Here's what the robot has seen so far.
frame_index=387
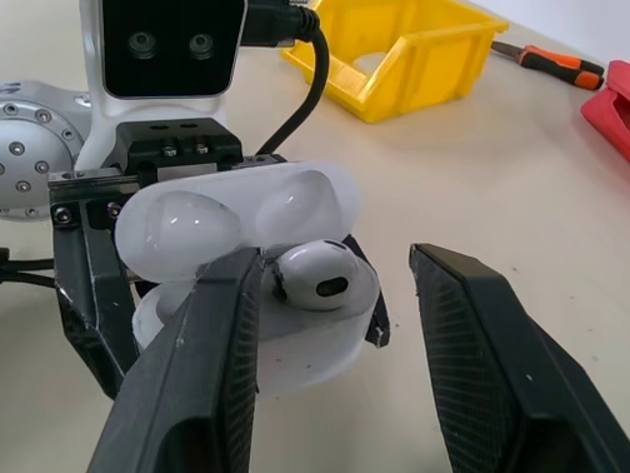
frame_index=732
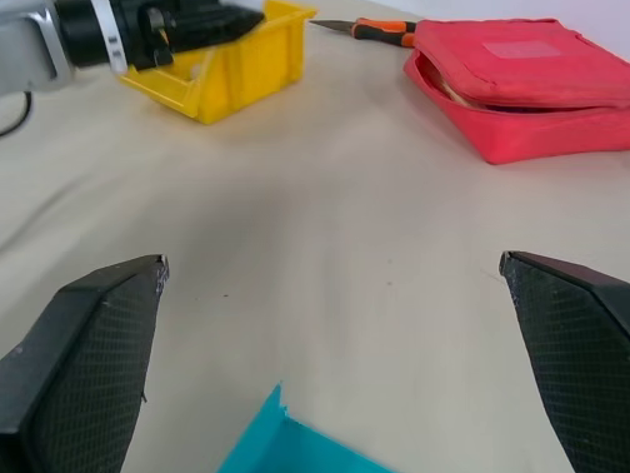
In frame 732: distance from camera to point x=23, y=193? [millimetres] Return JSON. {"result_mm": 391}
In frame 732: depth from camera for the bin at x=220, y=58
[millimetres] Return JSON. {"result_mm": 444}
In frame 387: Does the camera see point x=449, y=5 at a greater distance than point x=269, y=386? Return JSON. {"result": true}
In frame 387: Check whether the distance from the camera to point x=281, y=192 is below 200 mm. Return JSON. {"result": true}
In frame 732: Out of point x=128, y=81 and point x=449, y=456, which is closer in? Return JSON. {"result": "point x=449, y=456"}
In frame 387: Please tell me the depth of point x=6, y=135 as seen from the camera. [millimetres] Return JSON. {"result_mm": 201}
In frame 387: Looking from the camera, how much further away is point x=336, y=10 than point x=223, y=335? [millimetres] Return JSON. {"result_mm": 390}
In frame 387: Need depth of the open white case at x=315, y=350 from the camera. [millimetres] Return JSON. {"result_mm": 115}
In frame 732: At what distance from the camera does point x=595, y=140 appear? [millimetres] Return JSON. {"result_mm": 447}
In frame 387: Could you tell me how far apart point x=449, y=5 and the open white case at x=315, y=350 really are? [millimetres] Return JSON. {"result_mm": 477}
